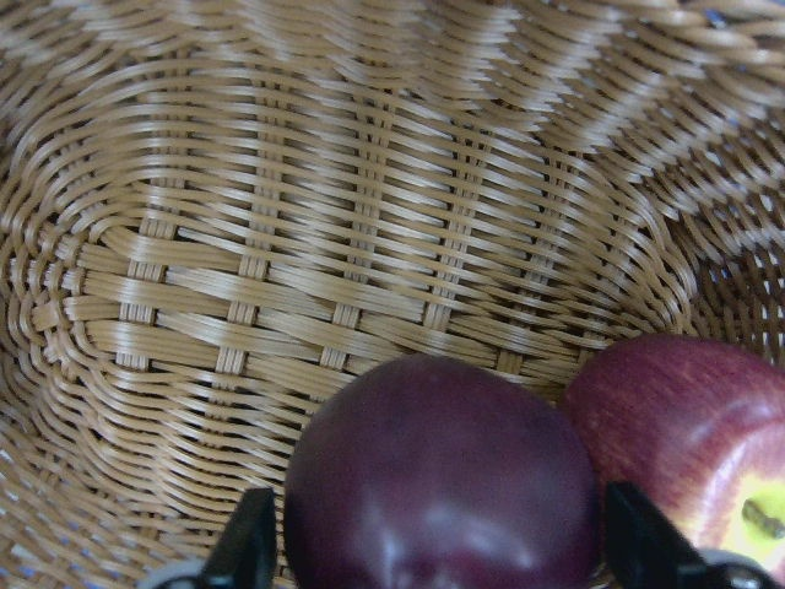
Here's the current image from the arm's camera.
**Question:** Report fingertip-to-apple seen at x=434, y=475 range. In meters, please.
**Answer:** Distance from the fingertips to the apple seen at x=434, y=475: 0.042 meters.

